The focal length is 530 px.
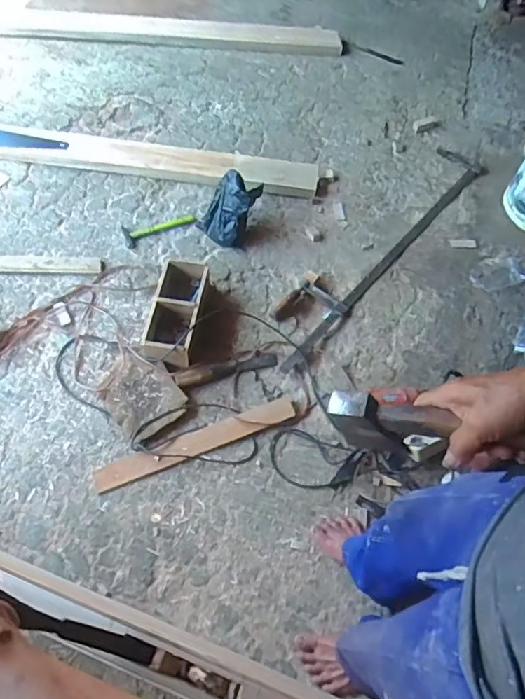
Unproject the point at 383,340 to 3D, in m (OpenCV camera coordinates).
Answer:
(0.341, -0.027, 1.526)

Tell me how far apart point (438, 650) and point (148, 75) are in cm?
207.6

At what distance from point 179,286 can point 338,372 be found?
1.680 ft

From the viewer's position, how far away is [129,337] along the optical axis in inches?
58.17

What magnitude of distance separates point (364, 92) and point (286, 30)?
431mm

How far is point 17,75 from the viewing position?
1978 mm

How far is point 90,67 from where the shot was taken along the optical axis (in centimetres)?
202.3

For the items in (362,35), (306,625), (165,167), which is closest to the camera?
(306,625)

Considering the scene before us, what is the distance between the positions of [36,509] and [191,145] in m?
1.317

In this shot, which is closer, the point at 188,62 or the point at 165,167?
the point at 165,167

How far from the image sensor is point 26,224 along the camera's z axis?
1.649 metres

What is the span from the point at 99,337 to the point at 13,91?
1121mm

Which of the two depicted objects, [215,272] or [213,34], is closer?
[215,272]

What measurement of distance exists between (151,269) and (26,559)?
0.847 m

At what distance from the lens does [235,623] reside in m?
1.160

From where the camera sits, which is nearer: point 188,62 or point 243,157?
point 243,157

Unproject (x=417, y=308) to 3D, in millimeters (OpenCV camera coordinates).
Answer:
(452, -120, 1586)

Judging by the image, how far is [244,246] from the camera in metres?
1.646

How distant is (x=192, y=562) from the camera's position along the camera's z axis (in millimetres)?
1221

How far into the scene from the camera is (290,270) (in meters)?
1.629

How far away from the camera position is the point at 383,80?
2.072 meters

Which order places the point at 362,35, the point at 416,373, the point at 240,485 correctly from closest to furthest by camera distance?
the point at 240,485 → the point at 416,373 → the point at 362,35

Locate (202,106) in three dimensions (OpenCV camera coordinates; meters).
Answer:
(-0.223, -0.899, 1.957)
